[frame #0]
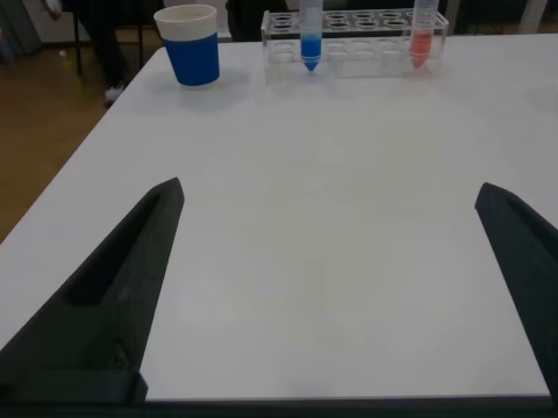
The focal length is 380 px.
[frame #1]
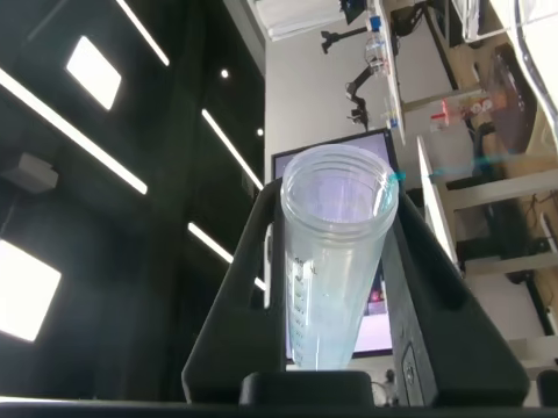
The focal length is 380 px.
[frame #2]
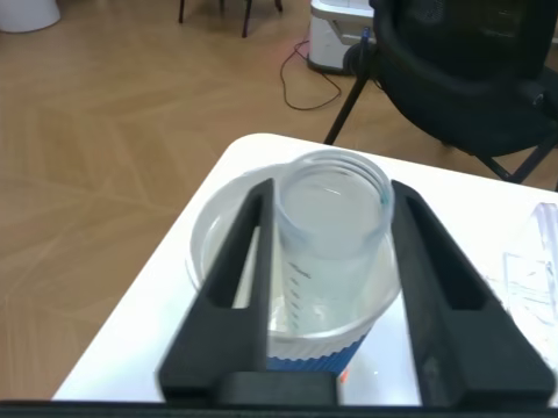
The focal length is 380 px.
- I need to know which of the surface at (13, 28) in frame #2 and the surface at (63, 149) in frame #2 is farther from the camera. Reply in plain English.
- My answer is the surface at (13, 28) in frame #2.
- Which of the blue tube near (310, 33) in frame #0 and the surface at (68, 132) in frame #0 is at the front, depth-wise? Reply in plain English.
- It looks like the blue tube near (310, 33) in frame #0 is nearer.
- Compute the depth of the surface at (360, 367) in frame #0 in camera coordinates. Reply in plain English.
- 8.8 inches or so.
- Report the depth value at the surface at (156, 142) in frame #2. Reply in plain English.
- Roughly 56.9 inches.
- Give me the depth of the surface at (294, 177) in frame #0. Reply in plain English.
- Maybe 14.2 inches.
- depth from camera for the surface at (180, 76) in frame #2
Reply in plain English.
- Roughly 69.9 inches.
